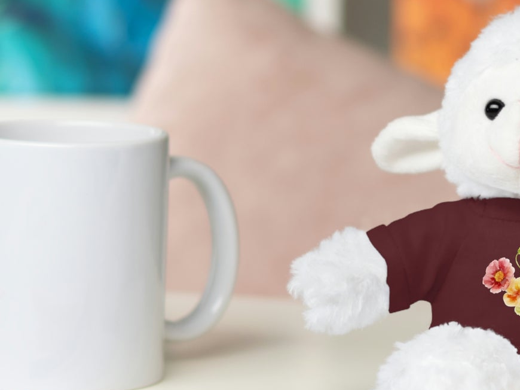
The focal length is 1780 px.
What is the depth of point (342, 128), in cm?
101.6
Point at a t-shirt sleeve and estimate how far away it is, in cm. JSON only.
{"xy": [413, 255], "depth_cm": 64.5}
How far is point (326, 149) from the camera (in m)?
1.008
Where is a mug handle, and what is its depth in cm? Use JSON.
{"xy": [219, 253], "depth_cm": 75.2}
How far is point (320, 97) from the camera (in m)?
1.035
